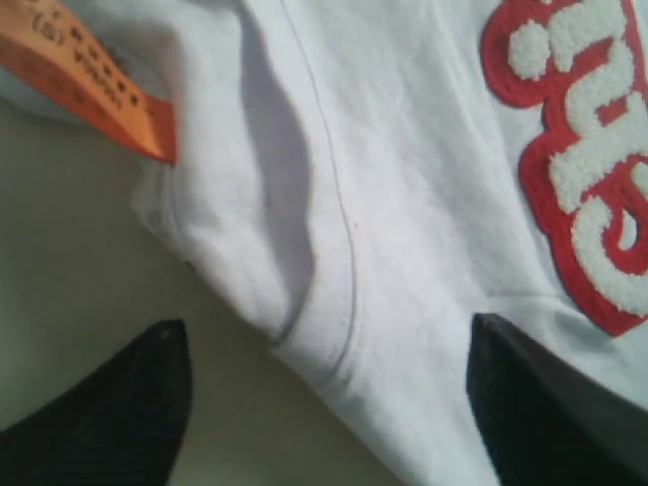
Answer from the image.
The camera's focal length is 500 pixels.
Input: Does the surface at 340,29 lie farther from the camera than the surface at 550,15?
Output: nope
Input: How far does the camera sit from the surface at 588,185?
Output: 8.0in
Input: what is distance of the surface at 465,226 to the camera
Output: 7.0in
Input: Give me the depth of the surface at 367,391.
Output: 5.8in
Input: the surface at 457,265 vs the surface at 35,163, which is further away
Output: the surface at 457,265
